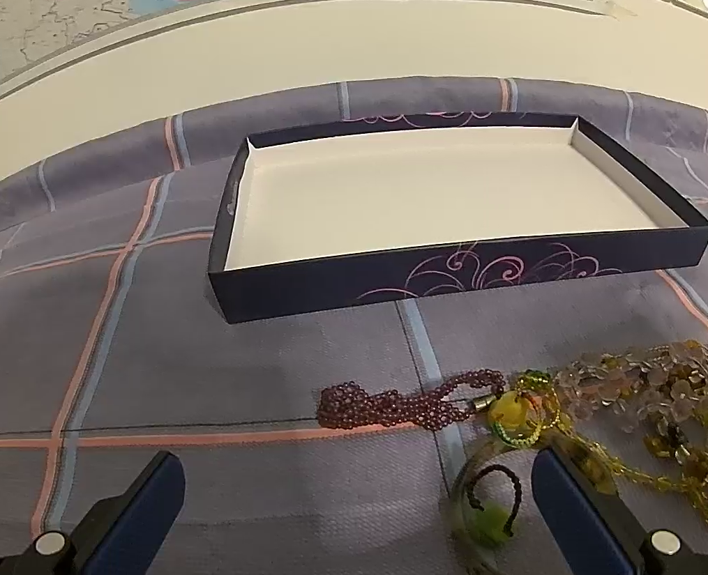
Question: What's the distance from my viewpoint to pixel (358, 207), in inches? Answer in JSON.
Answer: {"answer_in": 11.1}

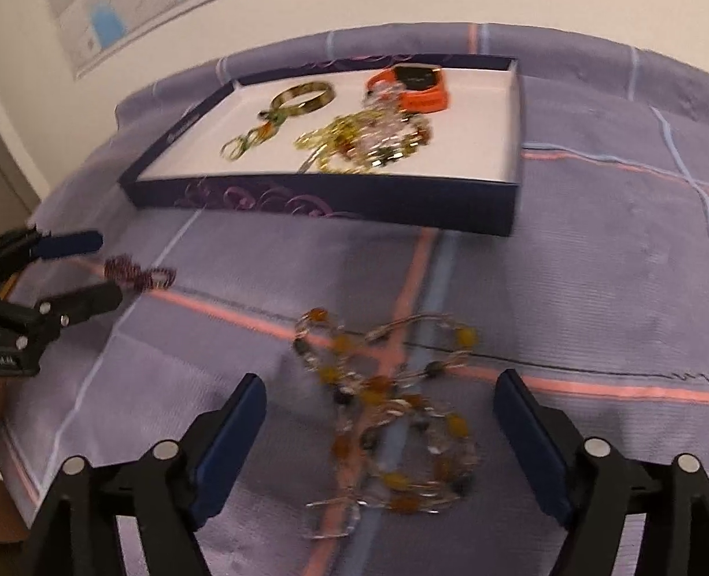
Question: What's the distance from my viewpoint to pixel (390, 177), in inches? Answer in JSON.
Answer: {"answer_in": 6.1}

